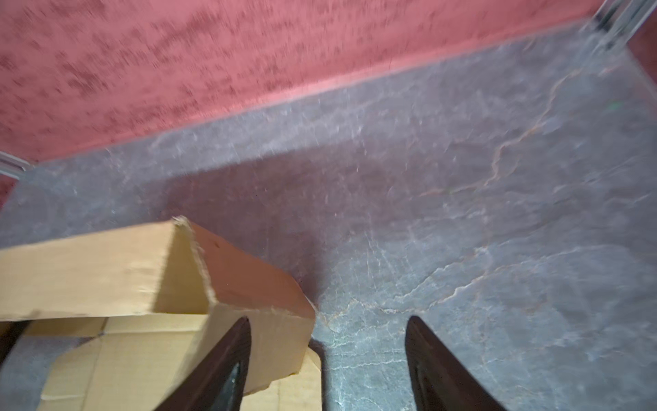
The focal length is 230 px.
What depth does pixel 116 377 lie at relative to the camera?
281 mm

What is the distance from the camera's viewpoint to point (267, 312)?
15.2 cm

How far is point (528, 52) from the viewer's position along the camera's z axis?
290mm

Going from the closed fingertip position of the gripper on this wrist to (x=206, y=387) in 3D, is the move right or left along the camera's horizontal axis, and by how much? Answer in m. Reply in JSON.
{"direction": "left", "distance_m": 0.033}

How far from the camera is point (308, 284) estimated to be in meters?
0.262

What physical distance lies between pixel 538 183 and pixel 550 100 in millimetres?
100

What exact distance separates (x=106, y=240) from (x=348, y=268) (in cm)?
20.5

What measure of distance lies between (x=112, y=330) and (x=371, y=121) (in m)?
0.439

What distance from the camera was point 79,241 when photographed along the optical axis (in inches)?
6.17

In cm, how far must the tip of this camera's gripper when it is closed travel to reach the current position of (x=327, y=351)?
16.4

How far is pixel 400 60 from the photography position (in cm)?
35.0

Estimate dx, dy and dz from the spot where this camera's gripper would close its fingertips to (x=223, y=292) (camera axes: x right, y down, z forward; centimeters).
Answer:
(-5.4, -0.6, 2.6)

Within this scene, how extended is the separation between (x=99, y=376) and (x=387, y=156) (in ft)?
1.461

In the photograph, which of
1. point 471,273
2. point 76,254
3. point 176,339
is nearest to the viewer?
point 76,254

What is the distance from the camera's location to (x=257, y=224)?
12.27 inches

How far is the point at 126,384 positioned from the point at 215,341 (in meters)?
0.279

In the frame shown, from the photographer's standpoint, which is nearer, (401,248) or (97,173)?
(401,248)

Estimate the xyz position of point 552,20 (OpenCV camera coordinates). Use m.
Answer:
(0.303, -0.224, 0.304)

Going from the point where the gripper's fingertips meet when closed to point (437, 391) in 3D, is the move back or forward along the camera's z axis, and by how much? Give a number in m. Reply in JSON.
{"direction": "back", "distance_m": 0.026}

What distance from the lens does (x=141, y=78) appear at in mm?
380

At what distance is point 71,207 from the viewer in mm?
447

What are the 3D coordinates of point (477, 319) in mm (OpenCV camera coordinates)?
(139, 99, 207)

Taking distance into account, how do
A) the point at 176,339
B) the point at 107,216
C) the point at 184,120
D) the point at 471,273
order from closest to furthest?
1. the point at 471,273
2. the point at 176,339
3. the point at 107,216
4. the point at 184,120

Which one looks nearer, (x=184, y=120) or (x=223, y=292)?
(x=223, y=292)

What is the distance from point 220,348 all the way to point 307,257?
200 millimetres

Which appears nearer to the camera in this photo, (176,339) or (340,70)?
(176,339)

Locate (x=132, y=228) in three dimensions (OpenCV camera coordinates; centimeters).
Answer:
(-12.2, 1.6, 14.6)
